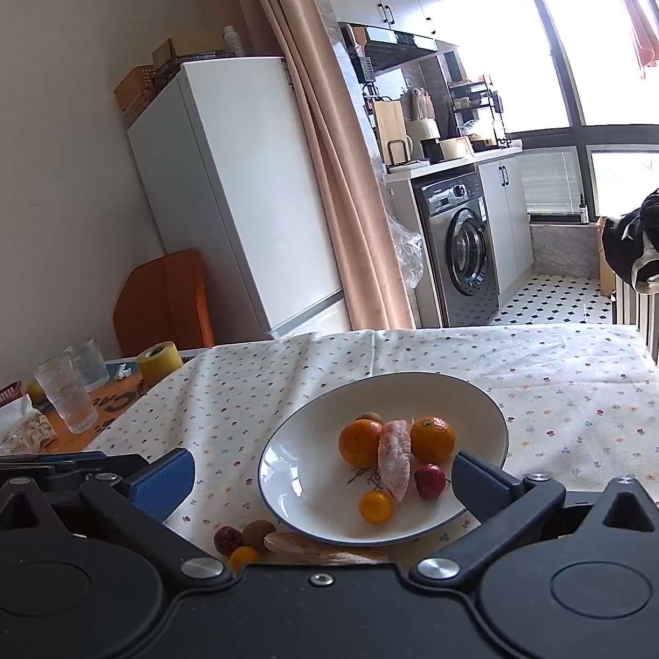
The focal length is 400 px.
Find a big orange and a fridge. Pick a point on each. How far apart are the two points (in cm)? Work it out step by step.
Big orange: at (358, 438), depth ≈ 33.4 cm
Fridge: at (221, 149), depth ≈ 101.1 cm
Offset in the image plane ≈ 72.8 cm
Depth offset = 101.1 − 33.4 = 67.7 cm
Straight-line distance = √(offset in the image plane² + depth offset²) = √(72.8² + 67.7²) = 99.4 cm
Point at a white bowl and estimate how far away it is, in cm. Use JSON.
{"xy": [307, 485], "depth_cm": 34.1}
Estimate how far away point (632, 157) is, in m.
1.734
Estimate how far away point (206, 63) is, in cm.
91.4
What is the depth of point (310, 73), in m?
1.116
